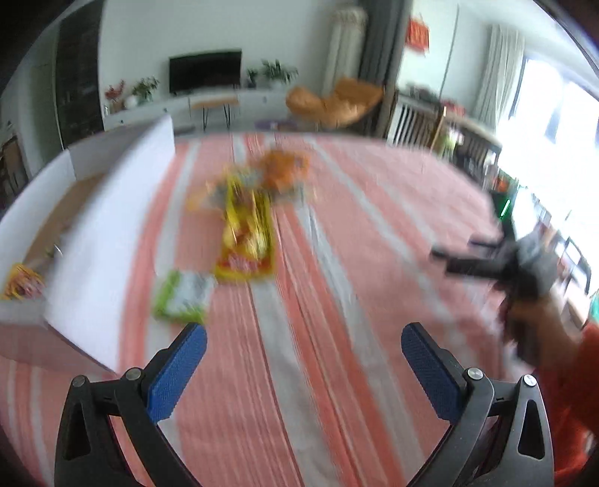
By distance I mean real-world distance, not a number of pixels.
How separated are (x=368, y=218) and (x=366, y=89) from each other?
2.157 meters

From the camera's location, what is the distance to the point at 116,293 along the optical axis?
17.4 centimetres

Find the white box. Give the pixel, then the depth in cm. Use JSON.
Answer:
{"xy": [109, 232], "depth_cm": 16.9}

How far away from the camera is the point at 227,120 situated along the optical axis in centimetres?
212.3

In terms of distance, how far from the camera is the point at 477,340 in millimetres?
220

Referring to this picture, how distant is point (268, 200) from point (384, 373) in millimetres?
261

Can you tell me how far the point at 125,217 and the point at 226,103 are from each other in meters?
2.453

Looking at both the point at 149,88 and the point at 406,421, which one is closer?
the point at 406,421

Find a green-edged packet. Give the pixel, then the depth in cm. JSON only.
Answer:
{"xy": [184, 296], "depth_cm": 20.9}

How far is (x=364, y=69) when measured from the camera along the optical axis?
1.881 m

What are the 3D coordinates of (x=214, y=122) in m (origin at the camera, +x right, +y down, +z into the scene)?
(-0.980, -1.486, 2.099)

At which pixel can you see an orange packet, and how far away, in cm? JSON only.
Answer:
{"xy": [285, 169], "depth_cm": 38.4}

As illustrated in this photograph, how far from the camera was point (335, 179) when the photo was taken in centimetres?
43.0

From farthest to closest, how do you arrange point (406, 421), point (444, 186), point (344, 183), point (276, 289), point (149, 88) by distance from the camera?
point (149, 88), point (444, 186), point (344, 183), point (276, 289), point (406, 421)

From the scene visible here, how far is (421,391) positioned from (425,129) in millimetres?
2374

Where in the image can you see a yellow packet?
(21, 285)

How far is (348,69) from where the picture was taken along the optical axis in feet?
6.283

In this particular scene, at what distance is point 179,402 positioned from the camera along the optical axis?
14.5 cm

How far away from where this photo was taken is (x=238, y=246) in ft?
0.852

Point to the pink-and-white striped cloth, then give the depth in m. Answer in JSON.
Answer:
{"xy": [337, 262], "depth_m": 0.279}

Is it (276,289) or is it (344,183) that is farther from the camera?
(344,183)

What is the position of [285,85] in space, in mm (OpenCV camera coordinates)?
(-198, -1991, 2131)
